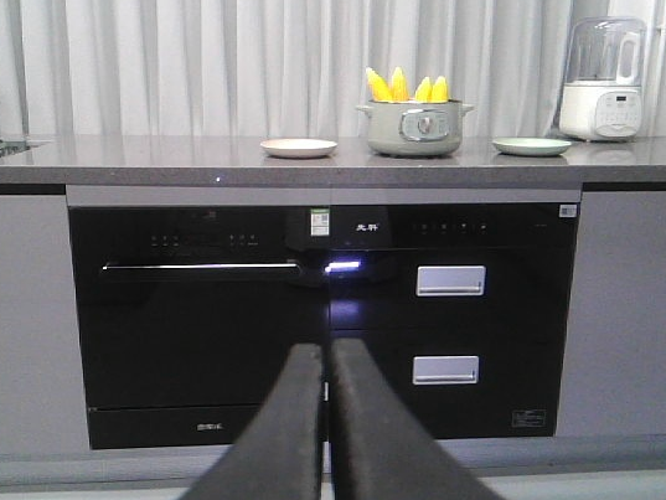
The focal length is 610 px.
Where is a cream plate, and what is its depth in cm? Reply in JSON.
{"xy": [299, 148], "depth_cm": 147.5}
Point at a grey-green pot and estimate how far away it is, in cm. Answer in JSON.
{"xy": [414, 128], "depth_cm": 144.9}
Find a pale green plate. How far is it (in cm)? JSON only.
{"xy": [532, 147], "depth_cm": 151.9}
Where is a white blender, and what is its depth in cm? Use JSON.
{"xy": [603, 78], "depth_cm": 187.0}
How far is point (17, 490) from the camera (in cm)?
151.6
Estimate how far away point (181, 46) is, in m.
1.891
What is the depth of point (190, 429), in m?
1.509
